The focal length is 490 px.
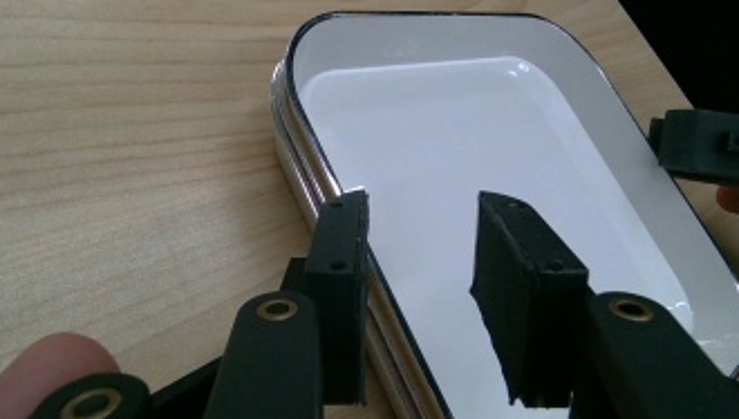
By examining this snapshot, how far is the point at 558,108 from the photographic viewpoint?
21.7 centimetres

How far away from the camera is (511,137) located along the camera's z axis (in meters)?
0.195

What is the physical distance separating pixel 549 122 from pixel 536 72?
0.024 m

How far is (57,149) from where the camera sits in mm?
120

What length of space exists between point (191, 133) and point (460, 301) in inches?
3.71

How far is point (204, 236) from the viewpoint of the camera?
0.128 metres

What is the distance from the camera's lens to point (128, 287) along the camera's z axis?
0.375 ft

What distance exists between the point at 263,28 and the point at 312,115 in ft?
0.125

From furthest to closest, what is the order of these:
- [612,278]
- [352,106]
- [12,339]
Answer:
[612,278]
[352,106]
[12,339]

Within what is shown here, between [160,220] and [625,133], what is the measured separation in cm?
18.4

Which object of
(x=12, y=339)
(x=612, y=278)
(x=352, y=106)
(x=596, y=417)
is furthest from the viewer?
(x=612, y=278)

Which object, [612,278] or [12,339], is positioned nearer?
[12,339]

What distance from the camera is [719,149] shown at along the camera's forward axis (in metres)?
0.182

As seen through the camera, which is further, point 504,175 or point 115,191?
point 504,175

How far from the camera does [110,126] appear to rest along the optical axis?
129 millimetres

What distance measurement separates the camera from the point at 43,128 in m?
0.120

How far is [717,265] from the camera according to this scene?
0.187 metres

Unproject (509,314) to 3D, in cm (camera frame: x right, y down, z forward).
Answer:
(2.2, 1.6, 7.5)

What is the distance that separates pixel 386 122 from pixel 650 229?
0.125 meters

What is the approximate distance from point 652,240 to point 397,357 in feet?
0.504

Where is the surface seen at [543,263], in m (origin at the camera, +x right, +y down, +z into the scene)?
(0.024, 0.007, 0.067)

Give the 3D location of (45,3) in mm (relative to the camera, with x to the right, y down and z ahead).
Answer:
(-89, -57, 135)

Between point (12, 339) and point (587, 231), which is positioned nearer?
point (12, 339)
